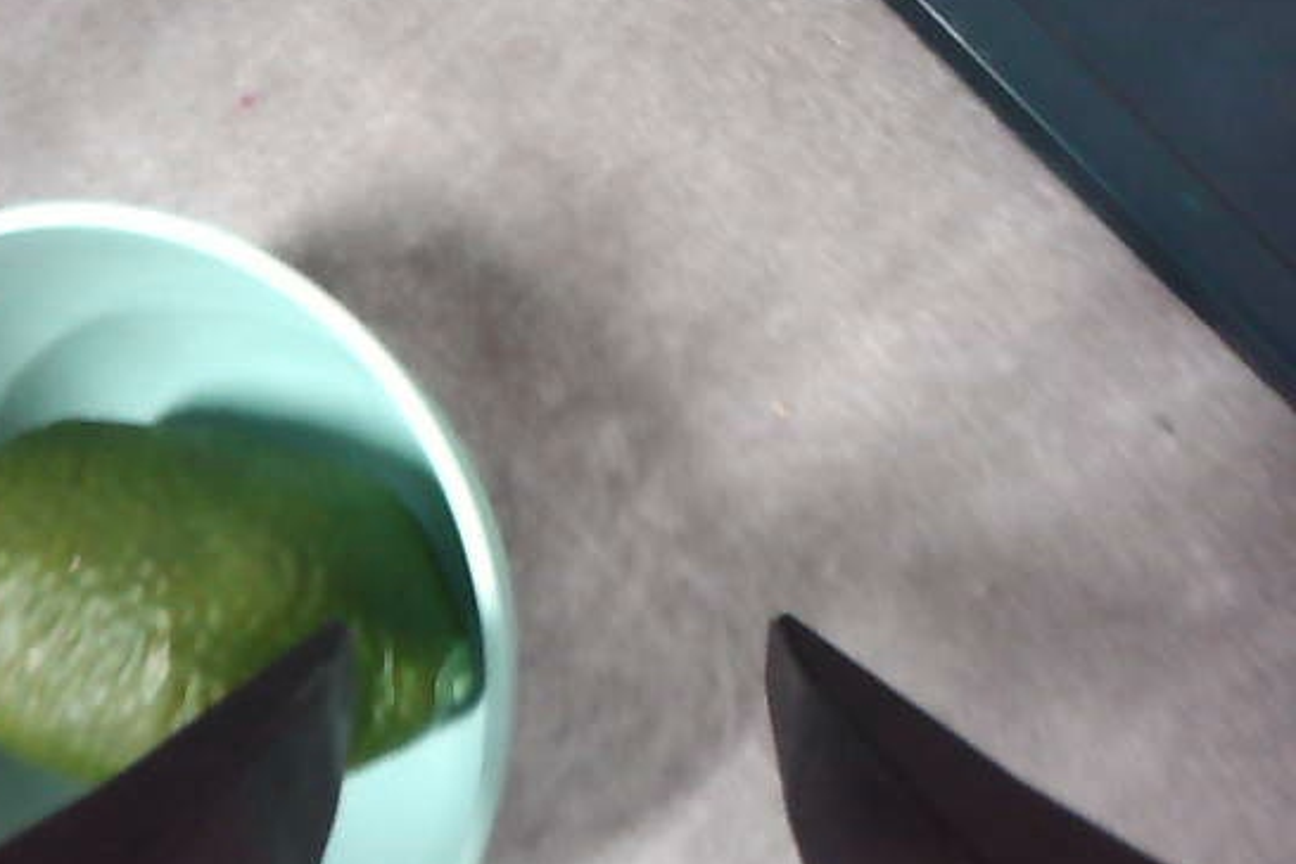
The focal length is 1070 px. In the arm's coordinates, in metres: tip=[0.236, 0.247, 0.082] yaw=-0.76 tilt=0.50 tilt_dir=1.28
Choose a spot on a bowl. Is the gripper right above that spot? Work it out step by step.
Bowl: at (17, 319)
Spot straight below the gripper: (643, 599)
Gap right in the image ≈ -0.088 m
Gap up in the image ≈ 0.043 m
Image right, in the arm's axes = (cos(yaw), sin(yaw)) = (cos(-0.76), sin(-0.76)) = (0.725, -0.689)
Image up, in the arm's axes = (-sin(yaw), cos(yaw)) = (0.689, 0.725)
Move = gap right * image right + gap up * image up = -0.088 * (0.725, -0.689) + 0.043 * (0.689, 0.725) = (-0.034, 0.092) m
Target = tip + move = (0.236, 0.247) + (-0.034, 0.092) = (0.202, 0.339) m
Distance to move = sqrt((-0.034)^2 + 0.092^2) = 0.098 m
Lined up (within 0.02 m)? 0.098 >= 0.02, so no
